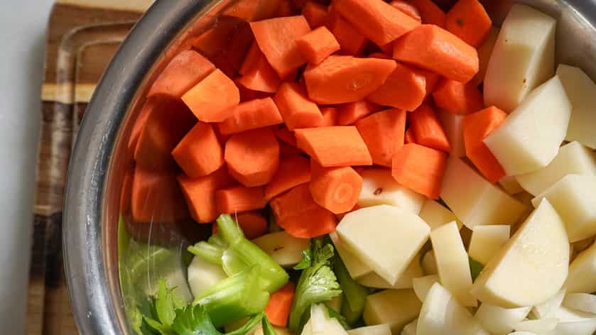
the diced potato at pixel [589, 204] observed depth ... 370 mm.
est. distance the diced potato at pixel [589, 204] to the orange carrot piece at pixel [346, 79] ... 104 mm.
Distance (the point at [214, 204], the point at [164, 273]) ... 34 mm.
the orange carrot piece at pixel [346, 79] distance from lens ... 379 mm.
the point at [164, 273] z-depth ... 397 mm.
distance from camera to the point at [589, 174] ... 379 mm.
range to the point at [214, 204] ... 403 mm.
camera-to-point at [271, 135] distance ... 395 mm.
